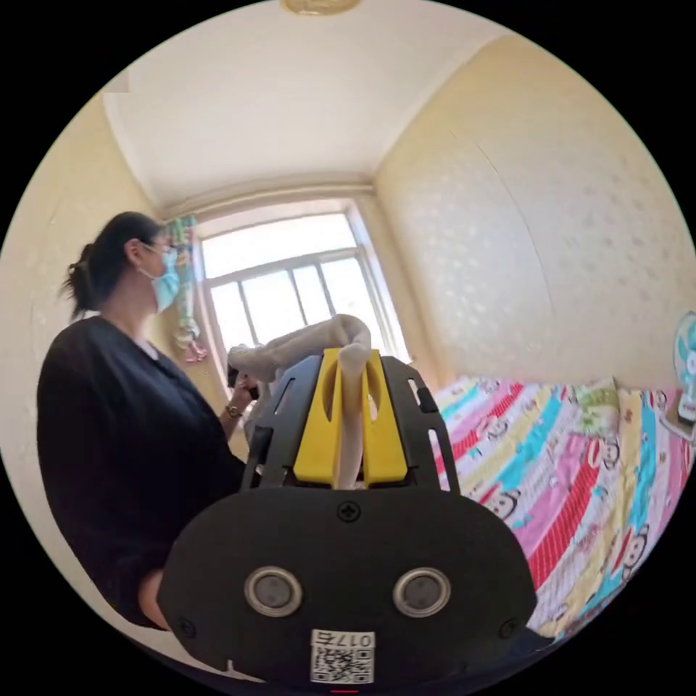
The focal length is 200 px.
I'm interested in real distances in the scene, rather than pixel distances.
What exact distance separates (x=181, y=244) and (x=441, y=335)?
2353 mm

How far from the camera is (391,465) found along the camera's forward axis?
0.06 metres

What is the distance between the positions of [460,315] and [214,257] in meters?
2.26

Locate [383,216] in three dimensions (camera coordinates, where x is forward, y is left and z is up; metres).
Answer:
(1.804, -0.401, 1.432)

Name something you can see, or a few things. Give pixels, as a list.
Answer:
- striped bedsheet [580,471]
- sleeve [351,413]
- window [290,290]

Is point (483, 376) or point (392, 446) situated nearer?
point (392, 446)

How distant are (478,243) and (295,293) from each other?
152.7 cm

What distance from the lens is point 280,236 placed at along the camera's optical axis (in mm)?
1767

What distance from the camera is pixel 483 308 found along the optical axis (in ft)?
4.12

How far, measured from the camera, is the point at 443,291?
1547mm

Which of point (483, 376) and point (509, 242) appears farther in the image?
point (483, 376)

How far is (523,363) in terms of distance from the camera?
3.470ft

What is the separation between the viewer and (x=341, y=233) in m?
1.94

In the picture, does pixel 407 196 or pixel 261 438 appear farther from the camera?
pixel 407 196

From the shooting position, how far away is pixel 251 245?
168.1 centimetres

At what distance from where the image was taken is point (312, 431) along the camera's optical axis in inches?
2.86

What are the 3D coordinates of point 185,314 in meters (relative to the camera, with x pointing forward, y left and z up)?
(1.197, 1.160, 0.297)

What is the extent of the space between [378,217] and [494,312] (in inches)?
56.55
